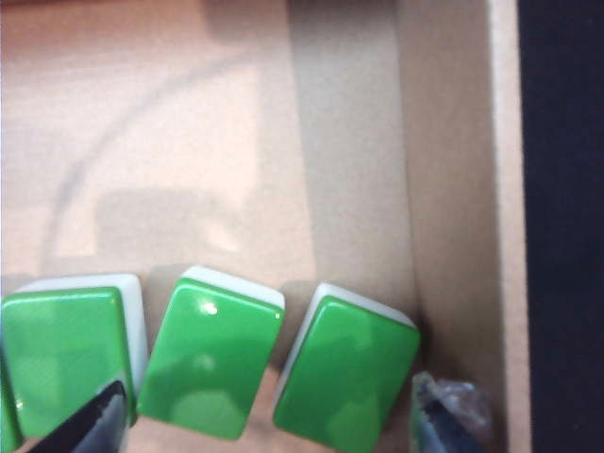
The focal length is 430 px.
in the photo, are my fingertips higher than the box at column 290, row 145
no
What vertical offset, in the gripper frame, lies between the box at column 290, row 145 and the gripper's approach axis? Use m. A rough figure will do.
0.04 m up
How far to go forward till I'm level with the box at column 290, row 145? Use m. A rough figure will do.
0.07 m
